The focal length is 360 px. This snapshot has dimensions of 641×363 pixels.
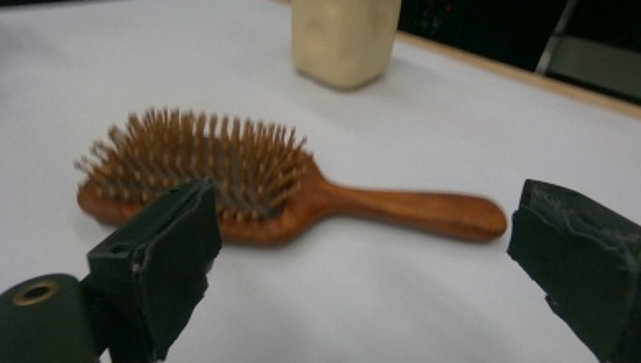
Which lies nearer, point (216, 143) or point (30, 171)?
point (216, 143)

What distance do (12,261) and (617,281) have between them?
0.762 feet

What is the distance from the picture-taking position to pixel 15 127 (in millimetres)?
263

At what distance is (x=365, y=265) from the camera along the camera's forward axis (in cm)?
18.6

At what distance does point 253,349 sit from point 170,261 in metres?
0.096

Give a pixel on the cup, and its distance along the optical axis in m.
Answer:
(347,27), 0.300 m

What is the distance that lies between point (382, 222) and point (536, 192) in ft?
0.435

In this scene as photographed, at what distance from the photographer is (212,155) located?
0.197 metres

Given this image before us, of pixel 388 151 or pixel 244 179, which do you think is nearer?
pixel 244 179

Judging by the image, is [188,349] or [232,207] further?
[232,207]

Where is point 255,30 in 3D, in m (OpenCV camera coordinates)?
(-0.085, -0.198, 0.465)

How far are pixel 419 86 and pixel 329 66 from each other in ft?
0.335

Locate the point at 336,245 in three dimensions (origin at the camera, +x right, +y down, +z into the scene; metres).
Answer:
(0.009, 0.035, 0.196)

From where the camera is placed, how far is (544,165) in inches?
10.55

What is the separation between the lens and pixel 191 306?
79mm

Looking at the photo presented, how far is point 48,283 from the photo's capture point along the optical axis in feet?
0.204

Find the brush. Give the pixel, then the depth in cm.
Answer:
(262,188), 18.5 cm

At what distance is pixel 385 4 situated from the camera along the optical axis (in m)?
0.309

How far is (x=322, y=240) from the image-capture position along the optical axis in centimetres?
19.8
